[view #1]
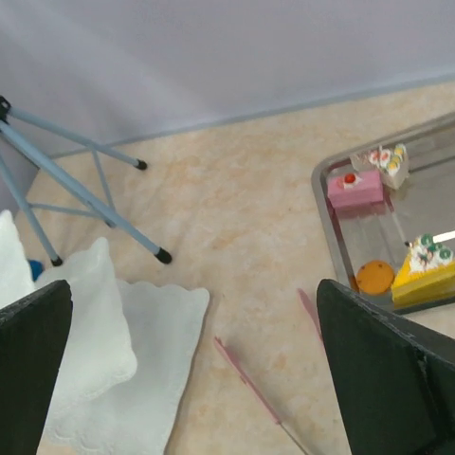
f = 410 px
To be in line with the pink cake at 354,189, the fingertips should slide one hundred ninety-seven millimetres right.
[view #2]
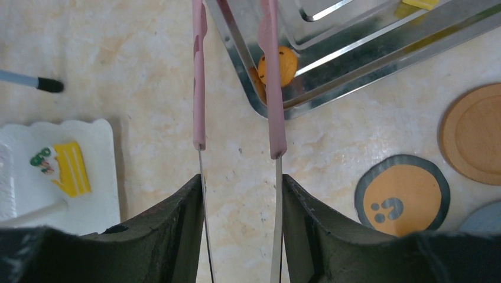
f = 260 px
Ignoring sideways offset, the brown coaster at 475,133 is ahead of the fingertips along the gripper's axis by seventy-one millimetres.
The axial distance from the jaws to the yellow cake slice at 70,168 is one hundred ten millimetres.
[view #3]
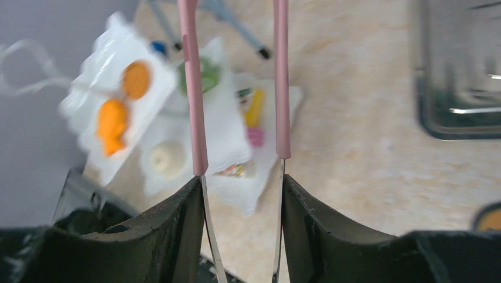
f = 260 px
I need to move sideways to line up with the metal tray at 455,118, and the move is two hundred ninety-one millimetres right.
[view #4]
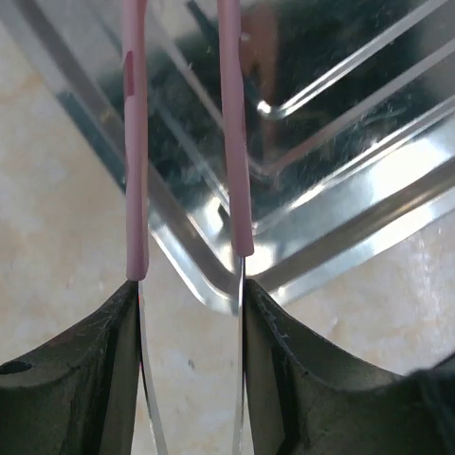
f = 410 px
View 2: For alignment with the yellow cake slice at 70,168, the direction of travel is left.
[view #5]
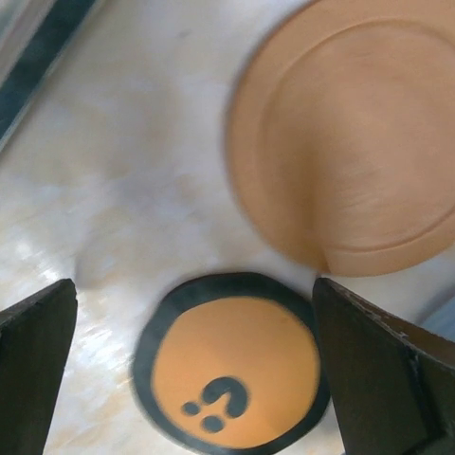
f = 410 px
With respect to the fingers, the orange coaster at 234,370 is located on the right.
